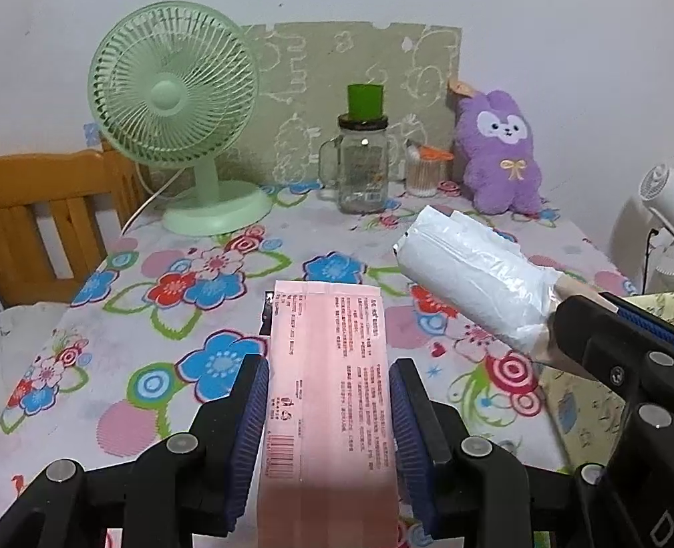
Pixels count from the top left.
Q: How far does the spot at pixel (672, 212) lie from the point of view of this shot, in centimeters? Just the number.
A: 60.0
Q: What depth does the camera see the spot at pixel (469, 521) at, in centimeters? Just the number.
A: 6.7
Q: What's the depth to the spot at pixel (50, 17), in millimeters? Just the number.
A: 498
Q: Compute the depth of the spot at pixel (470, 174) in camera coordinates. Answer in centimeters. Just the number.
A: 61.5
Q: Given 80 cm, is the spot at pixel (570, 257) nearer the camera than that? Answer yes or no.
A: yes
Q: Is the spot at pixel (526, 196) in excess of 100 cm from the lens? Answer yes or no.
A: no
